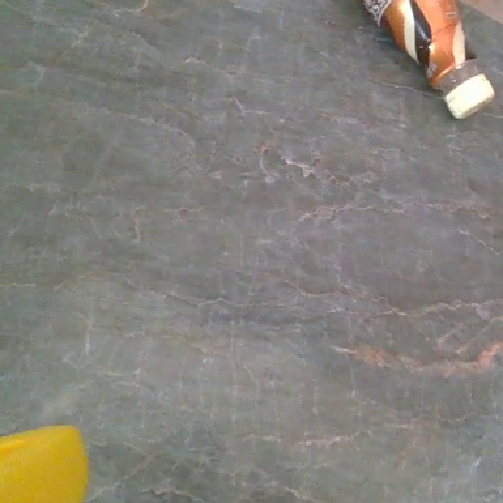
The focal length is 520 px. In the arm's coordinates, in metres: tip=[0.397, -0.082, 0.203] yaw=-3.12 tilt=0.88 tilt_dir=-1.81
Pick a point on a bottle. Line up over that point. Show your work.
Bottle: pixel (410, 3)
Spot straight below the gripper: (230, 452)
Offset right in the image ~ 0.098 m
Offset up in the image ~ 0.285 m
Image right, in the arm's axes = (cos(yaw), sin(yaw)) = (cos(-3.12), sin(-3.12)) = (-1.000, -0.022)
Image up, in the arm's axes = (-sin(yaw), cos(yaw)) = (0.022, -1.000)
Move = offset right * image right + offset up * image up = 0.098 * (-1.000, -0.022) + 0.285 * (0.022, -1.000) = (-0.092, -0.287) m
New position = tip + move = (0.397, -0.082) + (-0.092, -0.287) = (0.305, -0.369) m
Length of the move = sqrt((-0.092)**2 + (-0.287)**2) = 0.301 m
Lined up to begin with (within 0.02 m)? 0.301 >= 0.02, so no
